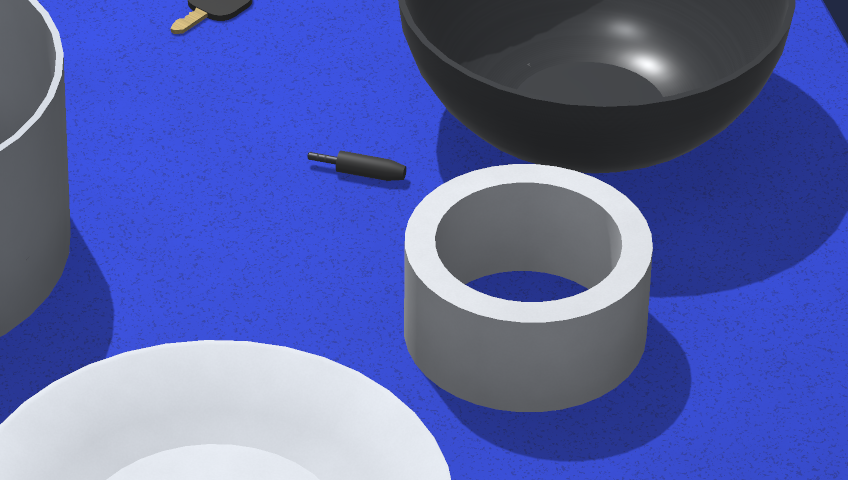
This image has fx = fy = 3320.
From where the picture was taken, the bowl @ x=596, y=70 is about 151 cm away.
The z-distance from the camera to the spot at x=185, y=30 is 154 cm.
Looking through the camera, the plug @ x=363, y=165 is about 145 cm away.
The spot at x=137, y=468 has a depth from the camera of 131 cm.
